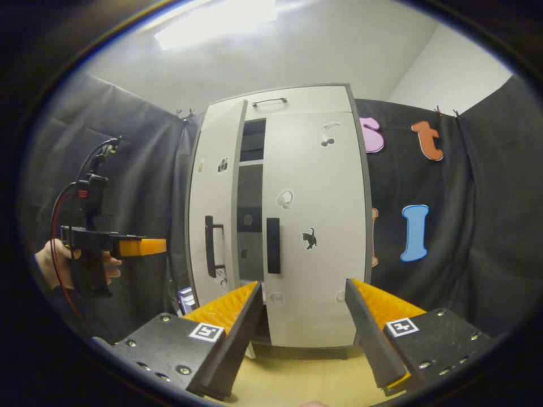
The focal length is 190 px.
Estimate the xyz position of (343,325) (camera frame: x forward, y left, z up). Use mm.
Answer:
(352, -175, -373)

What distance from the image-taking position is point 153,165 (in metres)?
0.761

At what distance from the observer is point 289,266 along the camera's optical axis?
39.7 centimetres

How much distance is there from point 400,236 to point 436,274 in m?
0.370

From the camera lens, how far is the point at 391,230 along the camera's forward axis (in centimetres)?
67.8

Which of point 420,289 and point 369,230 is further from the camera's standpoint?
point 420,289

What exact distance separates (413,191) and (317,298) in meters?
0.701

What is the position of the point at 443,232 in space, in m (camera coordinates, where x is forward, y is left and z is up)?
(0.591, -0.845, -0.164)

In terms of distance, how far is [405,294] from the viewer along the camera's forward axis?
0.628m

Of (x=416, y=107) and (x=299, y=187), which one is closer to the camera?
(x=299, y=187)

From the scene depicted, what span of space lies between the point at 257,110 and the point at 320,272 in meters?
0.568

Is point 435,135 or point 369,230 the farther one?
point 435,135

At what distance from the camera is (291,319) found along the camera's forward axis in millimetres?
382

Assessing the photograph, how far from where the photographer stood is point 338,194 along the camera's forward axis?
0.396 metres

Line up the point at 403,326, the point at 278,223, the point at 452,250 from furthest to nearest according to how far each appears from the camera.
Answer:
the point at 452,250 > the point at 278,223 > the point at 403,326

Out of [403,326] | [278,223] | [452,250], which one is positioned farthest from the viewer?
[452,250]

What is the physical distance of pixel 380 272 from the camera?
68.2 centimetres

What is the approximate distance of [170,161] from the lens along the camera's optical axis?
86.9cm

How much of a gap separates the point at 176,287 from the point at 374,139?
1.307m

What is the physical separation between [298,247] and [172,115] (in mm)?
1070

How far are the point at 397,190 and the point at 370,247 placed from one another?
0.493m

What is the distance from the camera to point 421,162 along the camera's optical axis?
2.121 feet

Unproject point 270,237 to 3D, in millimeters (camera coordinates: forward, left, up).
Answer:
(373, 4, -81)
